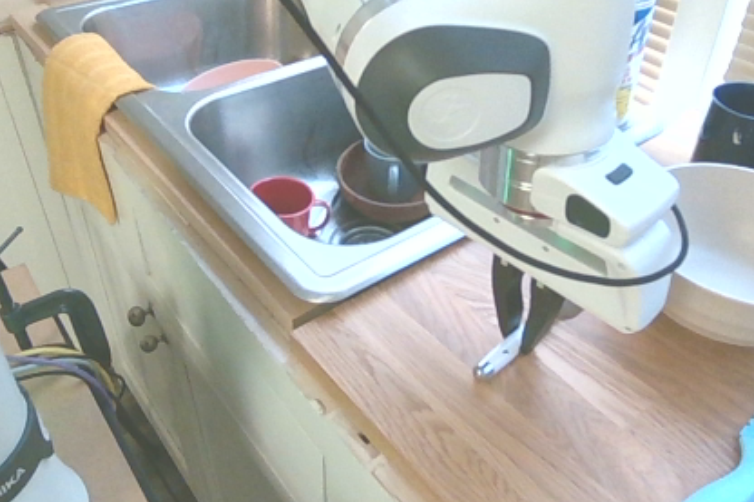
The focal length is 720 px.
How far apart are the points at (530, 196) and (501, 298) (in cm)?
14.9
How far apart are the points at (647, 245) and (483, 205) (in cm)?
12.8
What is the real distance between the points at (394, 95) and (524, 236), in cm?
18.9
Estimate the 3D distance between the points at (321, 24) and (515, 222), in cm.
19.5
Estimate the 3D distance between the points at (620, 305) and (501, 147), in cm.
13.0
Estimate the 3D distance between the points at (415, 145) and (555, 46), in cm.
9.3
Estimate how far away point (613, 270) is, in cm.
45.7
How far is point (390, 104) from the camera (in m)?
0.38
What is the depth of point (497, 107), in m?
0.38
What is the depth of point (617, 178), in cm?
43.9
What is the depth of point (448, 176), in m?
0.55
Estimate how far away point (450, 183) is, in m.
0.55
